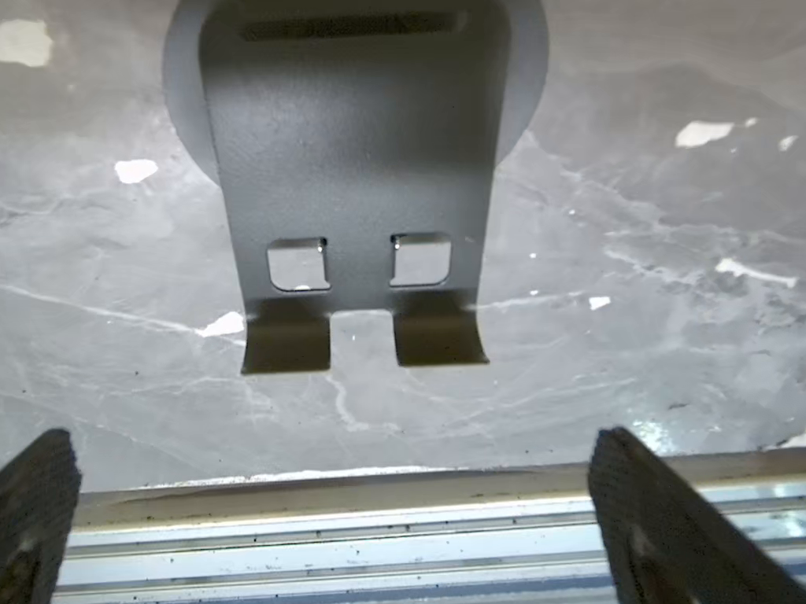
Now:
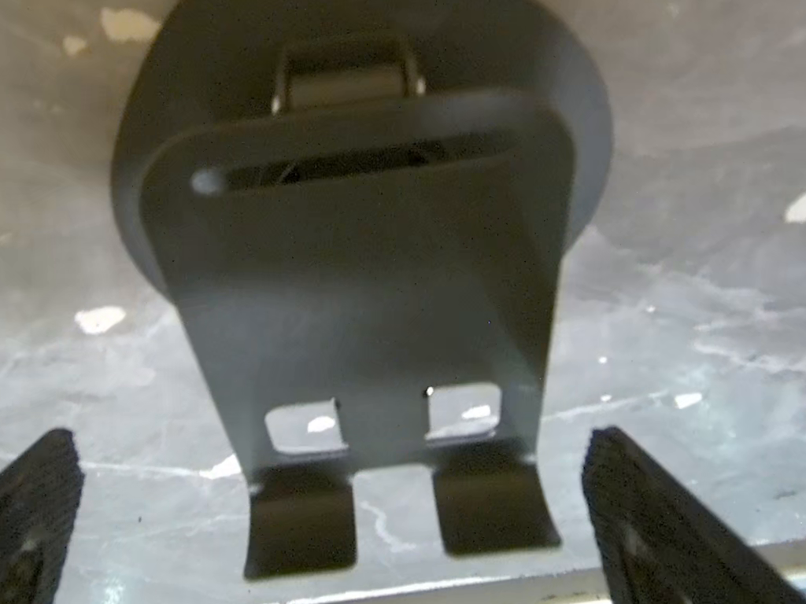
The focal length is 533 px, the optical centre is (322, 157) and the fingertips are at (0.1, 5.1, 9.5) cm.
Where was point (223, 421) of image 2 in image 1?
[233, 255]
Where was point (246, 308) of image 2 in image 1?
[264, 144]
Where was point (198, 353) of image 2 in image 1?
[222, 191]
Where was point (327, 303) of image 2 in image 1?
[326, 147]
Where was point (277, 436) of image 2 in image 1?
[275, 271]
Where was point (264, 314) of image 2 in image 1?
[277, 150]
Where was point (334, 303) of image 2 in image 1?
[332, 147]
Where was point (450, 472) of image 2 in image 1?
[407, 314]
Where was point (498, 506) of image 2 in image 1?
[440, 335]
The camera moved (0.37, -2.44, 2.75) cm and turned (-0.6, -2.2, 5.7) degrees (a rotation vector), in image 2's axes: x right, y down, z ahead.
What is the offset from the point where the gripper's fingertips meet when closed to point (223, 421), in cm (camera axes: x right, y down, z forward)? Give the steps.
Same point in image 1: (233, 255)
Lens distortion: small
Without the rotation = (233, 255) rotated by (0.6, 2.2, -5.7) degrees = (264, 256)
Disparity in y = 256 - 421 = -165 px
Pixels from centre = 256 - 157 = 99 px
Depth = (focal length · move down - pixels from centre · move ahead) / disparity = (533 · (-2.44) - 99 · 2.75) / (-165) = (-1300.52 - 272.25) / (-165) = -1572.77 / (-165) = 9.5 cm
Right of the camera ≈ -1.8 cm
Down from the camera ≈ 4.4 cm
Offset = (right, down, depth) - fingertips = (-1.8, 4.4, 9.5) - (0.1, 5.1, 9.5) = (-1.9, -0.7, 0.0) cm
Would the fingertips close on that exact spot? yes
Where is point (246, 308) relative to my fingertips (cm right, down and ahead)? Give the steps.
Same point in image 1: (264, 144)
Lens distortion: small
Without the rotation = (264, 144) rotated by (0.6, 2.2, -5.7) degrees = (283, 143)
Disparity in y = 143 - 308 = -165 px
Pixels from centre = 143 - 157 = -14 px
Depth = (focal length · move down - pixels from centre · move ahead) / disparity = (533 · (-2.44) - (-14) · 2.75) / (-165) = (-1300.52 - (-38.5)) / (-165) = -1262.02 / (-165) = 7.6 cm
Right of the camera ≈ -1.1 cm
Down from the camera ≈ 2.0 cm
Offset = (right, down, depth) - fingertips = (-1.1, 2.0, 7.6) - (0.1, 5.1, 9.5) = (-1.2, -3.1, -1.9) cm
Would the fingertips close on that exact spot? no
